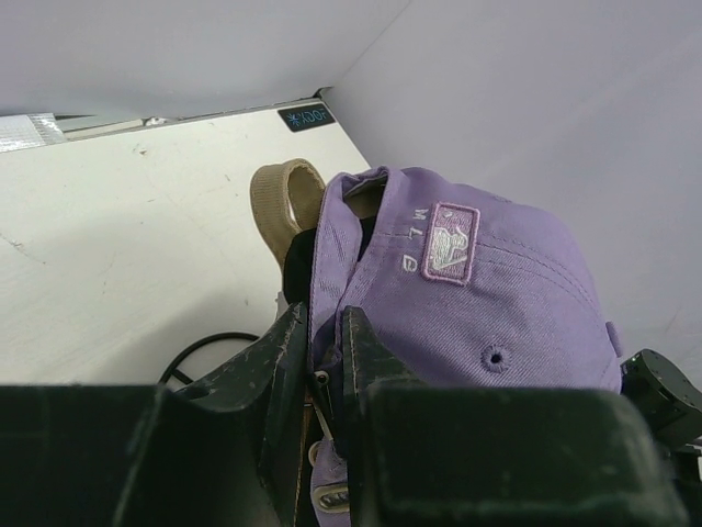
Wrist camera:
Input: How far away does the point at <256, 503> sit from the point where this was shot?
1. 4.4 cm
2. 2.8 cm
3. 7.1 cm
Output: 3. 7.1 cm
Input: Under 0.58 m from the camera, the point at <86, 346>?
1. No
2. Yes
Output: 2. Yes
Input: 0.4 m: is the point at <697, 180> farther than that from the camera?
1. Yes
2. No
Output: 1. Yes
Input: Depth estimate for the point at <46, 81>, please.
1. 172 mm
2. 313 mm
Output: 2. 313 mm
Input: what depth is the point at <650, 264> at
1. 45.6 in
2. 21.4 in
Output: 2. 21.4 in
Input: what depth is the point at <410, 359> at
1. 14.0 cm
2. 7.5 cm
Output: 1. 14.0 cm
